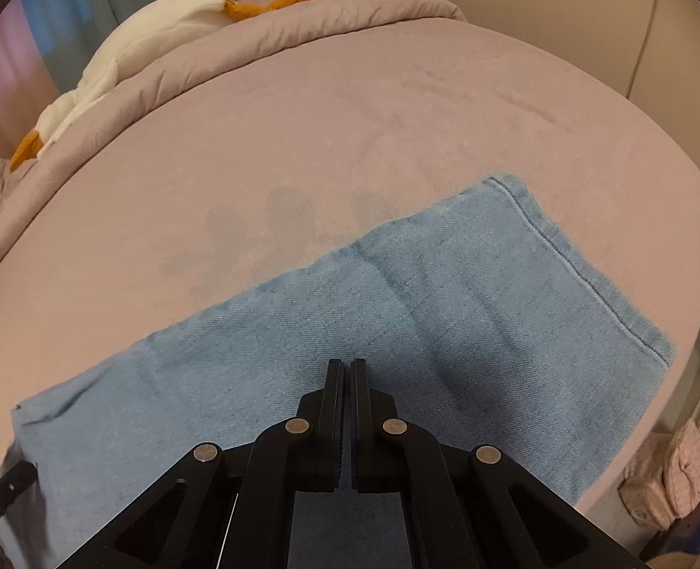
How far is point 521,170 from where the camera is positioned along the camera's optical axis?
0.564 ft

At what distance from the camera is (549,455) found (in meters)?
0.089

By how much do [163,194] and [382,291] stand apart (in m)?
0.218

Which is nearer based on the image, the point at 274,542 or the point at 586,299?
the point at 274,542

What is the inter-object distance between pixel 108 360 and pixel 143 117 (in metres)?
0.458

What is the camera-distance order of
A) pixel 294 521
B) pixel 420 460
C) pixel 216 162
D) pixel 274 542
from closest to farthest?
pixel 274 542 < pixel 420 460 < pixel 294 521 < pixel 216 162

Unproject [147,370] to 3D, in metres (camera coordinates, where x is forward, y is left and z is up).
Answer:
(0.134, 0.113, -0.047)

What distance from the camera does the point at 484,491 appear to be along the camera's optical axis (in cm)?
5.1

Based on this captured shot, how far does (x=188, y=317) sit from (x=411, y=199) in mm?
144

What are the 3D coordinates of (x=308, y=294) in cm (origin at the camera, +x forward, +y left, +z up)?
(14.1, 2.0, -0.5)

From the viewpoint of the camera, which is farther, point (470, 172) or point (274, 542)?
point (470, 172)

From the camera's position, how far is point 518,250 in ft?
0.435

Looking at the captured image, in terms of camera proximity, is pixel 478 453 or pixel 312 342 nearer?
pixel 478 453

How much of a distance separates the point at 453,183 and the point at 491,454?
6.11 inches

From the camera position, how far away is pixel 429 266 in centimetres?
13.6

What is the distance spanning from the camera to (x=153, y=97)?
356 mm

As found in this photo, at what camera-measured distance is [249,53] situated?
14.92 inches

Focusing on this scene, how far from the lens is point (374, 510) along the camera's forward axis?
0.301ft

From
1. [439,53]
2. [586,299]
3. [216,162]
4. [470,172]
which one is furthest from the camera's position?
[439,53]

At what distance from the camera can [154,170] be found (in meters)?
0.253

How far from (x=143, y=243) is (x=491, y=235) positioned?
241 mm

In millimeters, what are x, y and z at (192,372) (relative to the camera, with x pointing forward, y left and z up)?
(131, 79, -44)

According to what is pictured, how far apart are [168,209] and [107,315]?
98 millimetres
